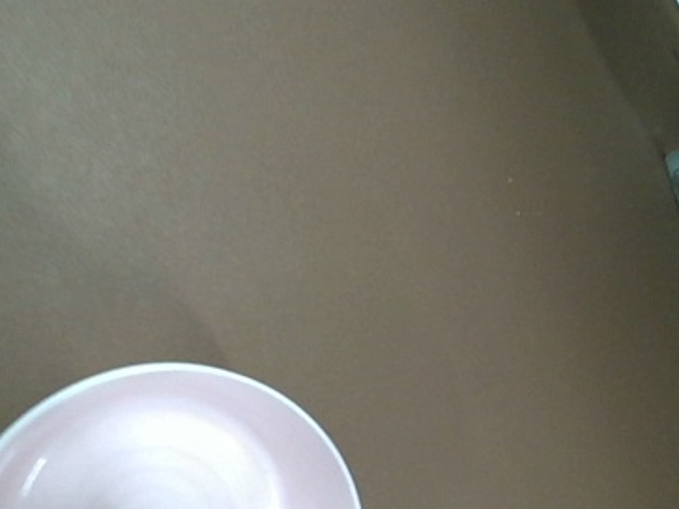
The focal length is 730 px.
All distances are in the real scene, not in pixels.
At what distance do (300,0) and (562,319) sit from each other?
0.563 ft

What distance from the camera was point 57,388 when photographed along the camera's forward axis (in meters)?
0.236

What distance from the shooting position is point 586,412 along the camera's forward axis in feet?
1.051

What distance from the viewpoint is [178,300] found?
10.00 inches

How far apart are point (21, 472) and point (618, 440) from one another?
251 mm

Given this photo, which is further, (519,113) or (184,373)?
(519,113)

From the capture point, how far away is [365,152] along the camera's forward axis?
286 millimetres

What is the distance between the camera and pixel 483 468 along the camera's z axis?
11.73 inches

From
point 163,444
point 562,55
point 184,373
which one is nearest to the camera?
point 184,373

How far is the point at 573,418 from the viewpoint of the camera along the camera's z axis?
317 mm

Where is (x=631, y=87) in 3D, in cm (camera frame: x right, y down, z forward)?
(13.4, -7.6, 34.0)

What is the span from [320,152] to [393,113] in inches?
1.42

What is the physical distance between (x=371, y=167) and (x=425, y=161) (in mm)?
24

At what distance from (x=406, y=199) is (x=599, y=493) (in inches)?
6.29

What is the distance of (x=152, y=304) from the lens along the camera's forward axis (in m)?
0.250

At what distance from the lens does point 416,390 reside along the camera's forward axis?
288 millimetres

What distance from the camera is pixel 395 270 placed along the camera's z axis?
28.8 centimetres

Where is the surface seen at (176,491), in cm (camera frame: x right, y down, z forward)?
(-5.4, 7.8, 23.4)

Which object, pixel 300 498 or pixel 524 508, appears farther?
pixel 524 508

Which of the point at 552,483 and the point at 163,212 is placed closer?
the point at 163,212

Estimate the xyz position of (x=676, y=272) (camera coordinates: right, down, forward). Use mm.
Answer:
(159, 9, 344)

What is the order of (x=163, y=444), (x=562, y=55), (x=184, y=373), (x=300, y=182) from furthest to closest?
1. (x=562, y=55)
2. (x=300, y=182)
3. (x=163, y=444)
4. (x=184, y=373)

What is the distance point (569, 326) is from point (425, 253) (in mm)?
78
